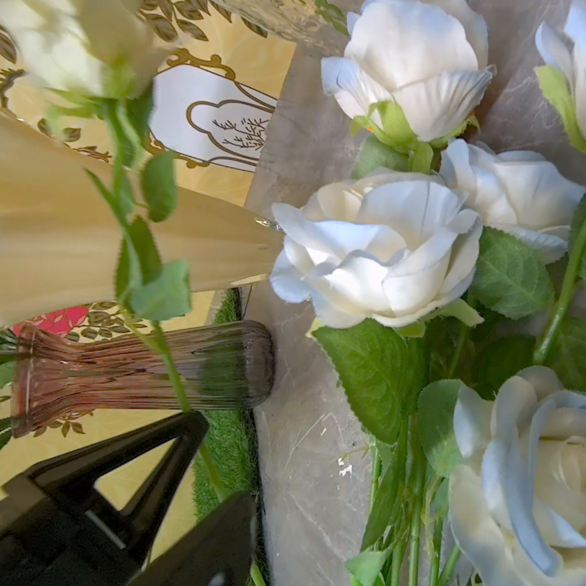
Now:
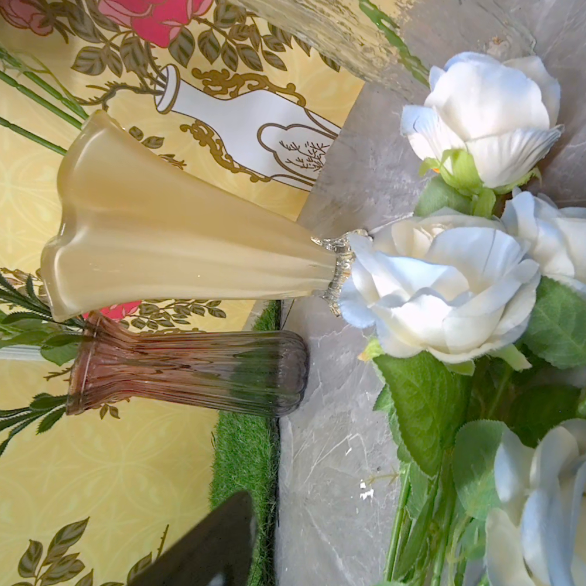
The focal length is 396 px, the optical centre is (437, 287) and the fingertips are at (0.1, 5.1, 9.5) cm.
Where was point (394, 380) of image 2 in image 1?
[337, 351]
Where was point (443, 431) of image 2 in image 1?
[403, 398]
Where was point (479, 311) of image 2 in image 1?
[417, 268]
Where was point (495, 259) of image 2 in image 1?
[433, 213]
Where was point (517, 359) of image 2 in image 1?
[468, 315]
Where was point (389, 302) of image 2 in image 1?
[320, 270]
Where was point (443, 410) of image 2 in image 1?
[399, 376]
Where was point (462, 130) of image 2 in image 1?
[386, 80]
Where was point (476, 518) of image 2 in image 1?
[447, 478]
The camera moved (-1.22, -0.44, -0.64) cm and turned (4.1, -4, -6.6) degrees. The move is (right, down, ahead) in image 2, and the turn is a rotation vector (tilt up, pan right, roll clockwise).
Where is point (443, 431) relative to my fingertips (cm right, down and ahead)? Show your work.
Same point in image 1: (403, 398)
Lens distortion: small
Without the rotation = (403, 398) rotated by (-4.1, 4, 6.6) degrees = (416, 425)
Shift in x = 416 - 443 = -27 px
Pixels from centre = 416 - 437 = -21 px
Depth = (focal length * move right - pixels from centre * move ahead) / shift = (396 * (-1.22) - (-21) * (-0.64)) / (-27) = (-483.12 - 13.44) / (-27) = -496.56 / (-27) = 18.4 cm
Right of the camera ~ 0.3 cm
Down from the camera ~ 6.3 cm
Offset = (right, down, depth) - fingertips = (0.3, 6.3, 18.4) - (0.1, 5.1, 9.5) = (0.2, 1.2, 8.9) cm
Is that point where the fingertips would close? no
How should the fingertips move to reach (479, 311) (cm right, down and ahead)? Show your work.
Same point in image 1: (417, 268)
Lens distortion: small
Without the rotation = (417, 268) rotated by (-4.1, 4, 6.6) degrees = (445, 296)
Shift in x = 445 - 479 = -34 px
Pixels from centre = 445 - 437 = 8 px
Depth = (focal length * move right - pixels from centre * move ahead) / shift = (396 * (-1.22) - 8 * (-0.64)) / (-34) = (-483.12 - (-5.12)) / (-34) = -478 / (-34) = 14.1 cm
Right of the camera = (x - centre x) * depth / focal length = (479 - 437) * 14.1 / 396 = 1.5 cm
Down from the camera = (y - centre y) * depth / focal length = (311 - 287) * 14.1 / 396 = 0.9 cm
Offset = (right, down, depth) - fingertips = (1.5, 0.9, 14.1) - (0.1, 5.1, 9.5) = (1.4, -4.2, 4.6) cm
Is that point where the fingertips would close? no
